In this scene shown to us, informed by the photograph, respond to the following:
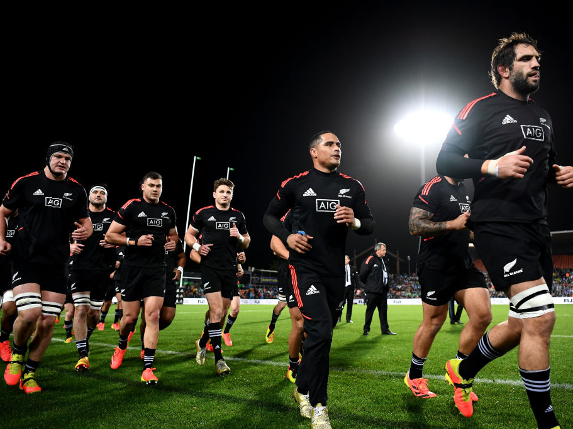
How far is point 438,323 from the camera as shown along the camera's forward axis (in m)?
4.39

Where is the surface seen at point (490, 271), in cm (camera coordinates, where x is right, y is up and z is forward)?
(145, -40, 284)

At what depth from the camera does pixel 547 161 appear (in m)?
2.97

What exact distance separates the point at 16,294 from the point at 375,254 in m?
9.40

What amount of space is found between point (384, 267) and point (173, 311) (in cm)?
661

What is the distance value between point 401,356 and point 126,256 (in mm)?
4827

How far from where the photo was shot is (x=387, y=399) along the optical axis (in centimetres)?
405

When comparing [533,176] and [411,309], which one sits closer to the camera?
[533,176]

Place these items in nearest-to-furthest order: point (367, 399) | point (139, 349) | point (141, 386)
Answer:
point (367, 399), point (141, 386), point (139, 349)

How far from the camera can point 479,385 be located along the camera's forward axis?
15.0 feet

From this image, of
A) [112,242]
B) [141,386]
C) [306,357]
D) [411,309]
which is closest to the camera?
[306,357]

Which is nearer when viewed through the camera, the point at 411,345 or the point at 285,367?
the point at 285,367

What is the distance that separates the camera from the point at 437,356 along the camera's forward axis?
22.0 ft

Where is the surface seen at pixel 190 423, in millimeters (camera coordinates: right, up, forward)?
(-804, -1760, 3420)

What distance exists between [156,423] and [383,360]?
4171 millimetres

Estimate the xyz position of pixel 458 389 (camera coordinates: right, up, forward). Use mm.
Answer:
(1554, -1576, 3610)

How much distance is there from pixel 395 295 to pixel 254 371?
4091 centimetres

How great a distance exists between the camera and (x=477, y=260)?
1988 inches

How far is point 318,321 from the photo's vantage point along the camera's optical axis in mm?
3481

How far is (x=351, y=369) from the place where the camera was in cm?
576

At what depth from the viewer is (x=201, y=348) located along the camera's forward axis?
255 inches

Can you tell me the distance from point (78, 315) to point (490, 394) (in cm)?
587

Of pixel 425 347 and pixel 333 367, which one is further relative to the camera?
pixel 333 367
